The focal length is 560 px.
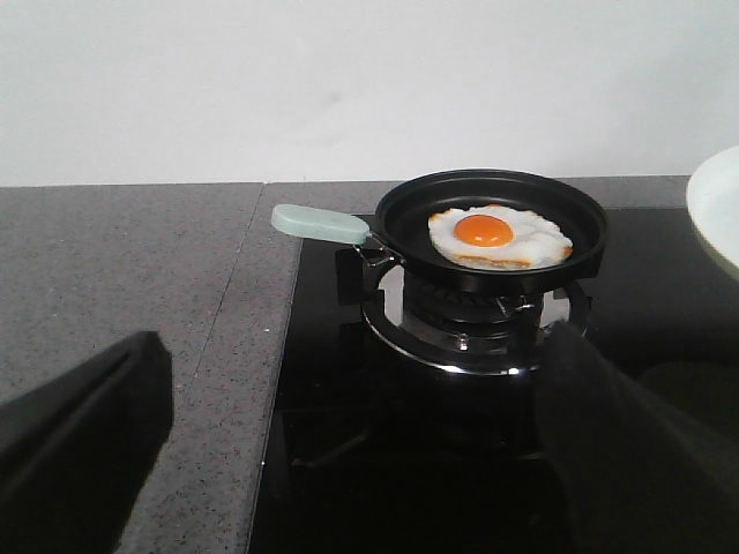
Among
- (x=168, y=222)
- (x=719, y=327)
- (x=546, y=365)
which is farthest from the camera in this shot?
(x=168, y=222)

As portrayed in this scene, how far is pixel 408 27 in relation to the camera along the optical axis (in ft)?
2.028

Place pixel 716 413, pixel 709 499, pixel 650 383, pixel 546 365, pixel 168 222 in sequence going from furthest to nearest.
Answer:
pixel 168 222 > pixel 650 383 > pixel 716 413 > pixel 546 365 > pixel 709 499

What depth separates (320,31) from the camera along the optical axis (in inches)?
24.37

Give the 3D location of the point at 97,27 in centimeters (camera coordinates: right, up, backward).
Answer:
(-29.2, 24.0, -61.1)

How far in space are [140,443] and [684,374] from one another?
0.395 metres

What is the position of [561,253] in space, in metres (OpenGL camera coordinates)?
(0.133, -0.001, -0.394)

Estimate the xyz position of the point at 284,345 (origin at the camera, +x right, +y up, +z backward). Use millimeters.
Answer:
(-65, -72, -431)

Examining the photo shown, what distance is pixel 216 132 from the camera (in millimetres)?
677

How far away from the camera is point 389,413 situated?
365 millimetres

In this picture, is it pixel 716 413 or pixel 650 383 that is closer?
pixel 716 413

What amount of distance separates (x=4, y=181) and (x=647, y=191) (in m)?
0.777

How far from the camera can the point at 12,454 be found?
66mm

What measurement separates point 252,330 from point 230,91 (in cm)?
32.5

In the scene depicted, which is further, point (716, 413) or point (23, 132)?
point (23, 132)

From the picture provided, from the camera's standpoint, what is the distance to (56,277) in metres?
0.521

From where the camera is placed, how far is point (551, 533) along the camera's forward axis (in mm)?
292

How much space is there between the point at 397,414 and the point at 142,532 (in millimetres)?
157

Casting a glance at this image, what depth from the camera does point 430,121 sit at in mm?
675

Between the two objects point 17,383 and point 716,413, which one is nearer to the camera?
point 716,413

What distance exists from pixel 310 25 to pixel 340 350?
1.230 ft

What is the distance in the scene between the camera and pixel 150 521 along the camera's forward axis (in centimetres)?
30.5

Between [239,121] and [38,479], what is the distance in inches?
25.17
